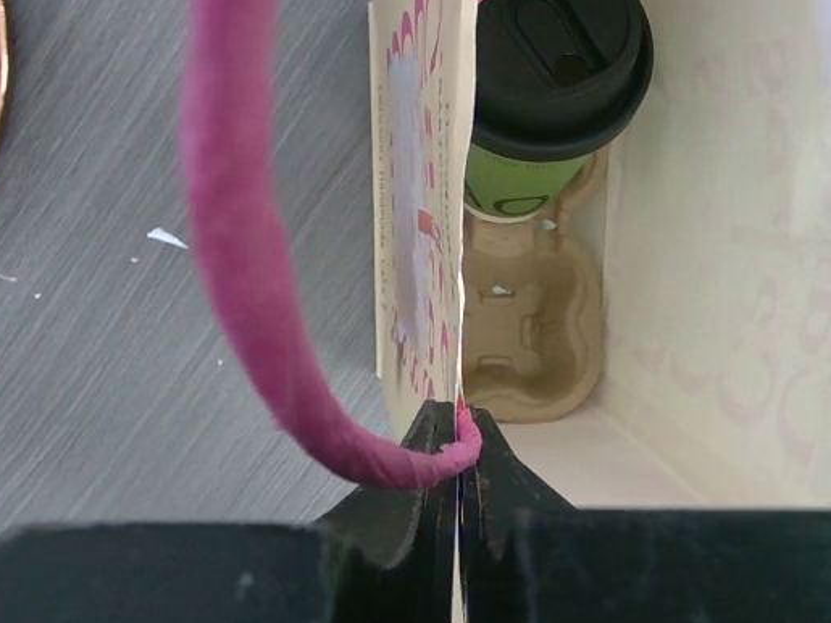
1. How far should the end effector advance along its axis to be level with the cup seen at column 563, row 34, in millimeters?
140 mm.
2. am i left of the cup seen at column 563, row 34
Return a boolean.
True
